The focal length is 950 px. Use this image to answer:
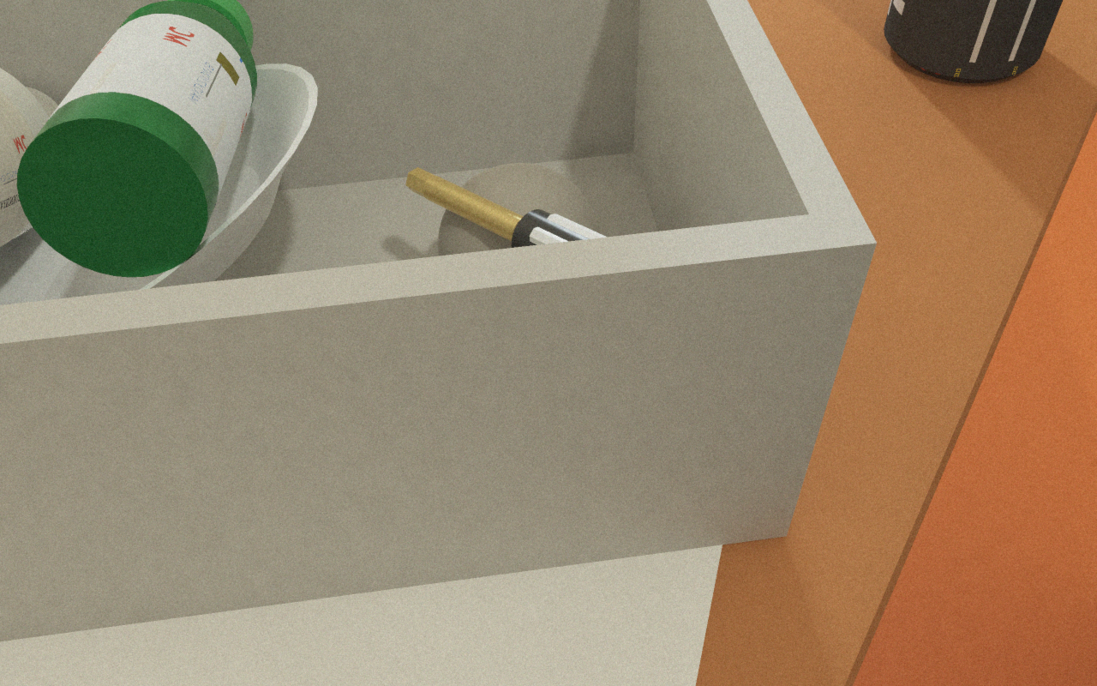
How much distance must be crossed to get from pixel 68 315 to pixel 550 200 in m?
0.158

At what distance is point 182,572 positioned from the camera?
258mm

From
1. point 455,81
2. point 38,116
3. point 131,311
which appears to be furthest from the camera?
point 455,81

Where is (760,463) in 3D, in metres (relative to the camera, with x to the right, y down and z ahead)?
(0.057, 0.032, 0.255)

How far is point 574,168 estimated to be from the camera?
1.324 ft

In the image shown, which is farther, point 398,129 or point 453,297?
point 398,129

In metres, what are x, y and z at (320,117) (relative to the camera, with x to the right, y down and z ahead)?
(-0.090, -0.090, 0.376)

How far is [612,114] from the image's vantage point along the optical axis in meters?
0.393

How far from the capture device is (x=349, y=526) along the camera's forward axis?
25.2cm

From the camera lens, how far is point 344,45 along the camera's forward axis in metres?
0.354

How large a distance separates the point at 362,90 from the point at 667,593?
222mm

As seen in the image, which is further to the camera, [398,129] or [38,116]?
[398,129]

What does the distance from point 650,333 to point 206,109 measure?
130 mm

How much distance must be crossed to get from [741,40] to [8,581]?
0.789 feet

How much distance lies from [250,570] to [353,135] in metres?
0.191

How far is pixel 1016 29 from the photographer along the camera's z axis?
0.417m

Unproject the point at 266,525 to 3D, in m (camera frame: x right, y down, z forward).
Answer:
(-0.073, 0.047, 0.247)

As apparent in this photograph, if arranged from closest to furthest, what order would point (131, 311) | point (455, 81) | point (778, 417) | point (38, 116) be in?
point (131, 311) → point (778, 417) → point (38, 116) → point (455, 81)

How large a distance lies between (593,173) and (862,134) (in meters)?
0.124

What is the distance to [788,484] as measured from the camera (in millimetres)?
266

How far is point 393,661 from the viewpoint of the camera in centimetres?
26.6

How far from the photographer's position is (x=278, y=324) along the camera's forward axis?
0.193m
